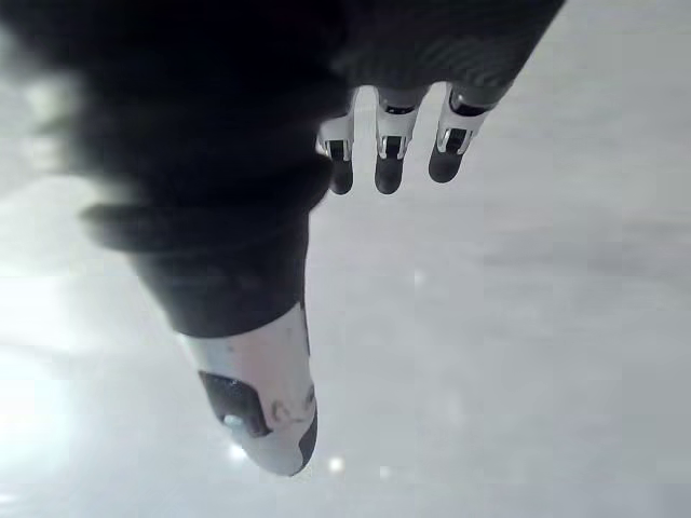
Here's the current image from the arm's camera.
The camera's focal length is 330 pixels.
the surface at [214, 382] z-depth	0.070 m.
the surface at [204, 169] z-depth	0.047 m.
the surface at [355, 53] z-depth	0.053 m.
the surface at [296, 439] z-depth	0.085 m.
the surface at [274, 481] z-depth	0.185 m.
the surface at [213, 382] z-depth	0.070 m.
